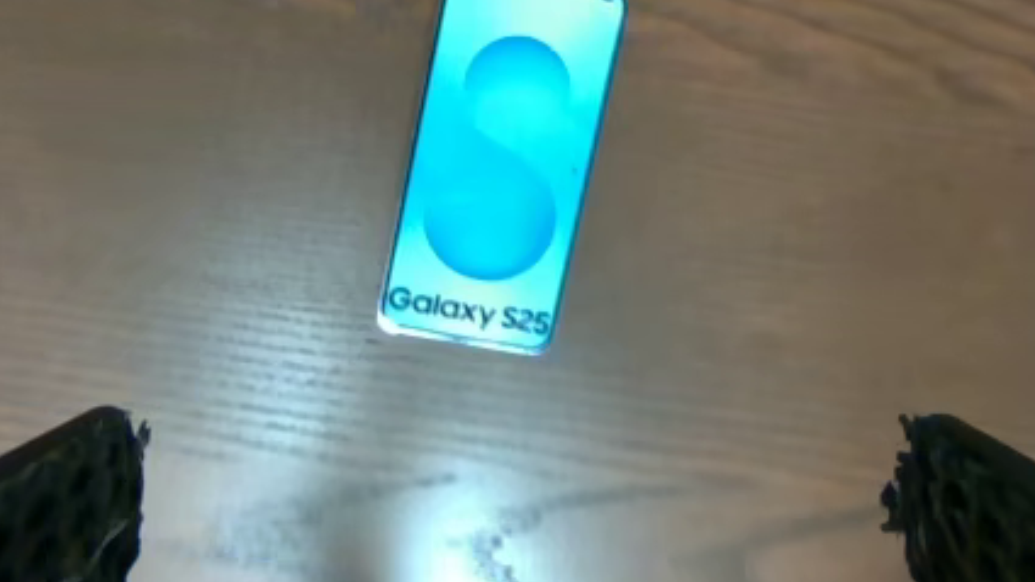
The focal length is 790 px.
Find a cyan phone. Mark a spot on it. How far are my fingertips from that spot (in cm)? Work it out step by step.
Where the fingertips would meet: at (509, 458), depth ≈ 9.5 cm
Cyan phone: at (529, 20), depth ≈ 29.5 cm
Ahead = object depth - fingertip depth = 29.5 - 9.5 = 20.0 cm
Right of the fingertips ≈ 0.5 cm
Down from the fingertips ≈ -9.3 cm
Total distance = √(ahead² + right² + down²) = √(20.0² + 0.5² + (-9.3)²) = 22.1 cm
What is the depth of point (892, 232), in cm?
34.1
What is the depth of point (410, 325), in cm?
30.8
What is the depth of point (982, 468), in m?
0.08
